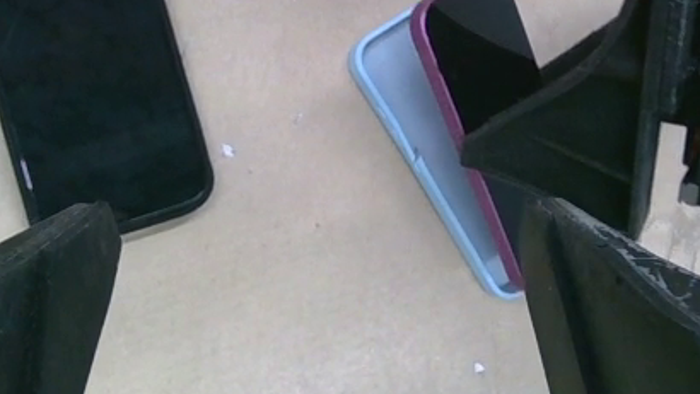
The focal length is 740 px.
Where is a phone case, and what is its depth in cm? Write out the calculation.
Position in the image: (386, 67)
Edge pixels: (376, 29), (470, 268)
Size in the image = √((470 - 376)² + (268 - 29)²) = 257 px
Actual size ≈ 12.9 cm
Depth = focal length × actual size / size in the image = 740 × 12.9 / 257 = 37.1 cm
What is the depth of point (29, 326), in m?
0.11
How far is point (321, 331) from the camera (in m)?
0.33
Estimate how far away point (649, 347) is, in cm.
8.8
